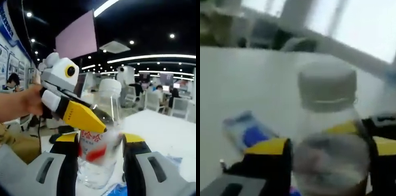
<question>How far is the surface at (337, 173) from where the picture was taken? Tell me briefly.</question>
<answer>That's 0.09 m.</answer>
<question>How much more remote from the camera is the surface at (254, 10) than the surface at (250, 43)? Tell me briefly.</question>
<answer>I'd say 1.19 m.</answer>
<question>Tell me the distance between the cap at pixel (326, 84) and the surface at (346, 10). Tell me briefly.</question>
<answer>Around 2.82 m, point to point.</answer>
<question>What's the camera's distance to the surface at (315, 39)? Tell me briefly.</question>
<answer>2.84 m from the camera.</answer>
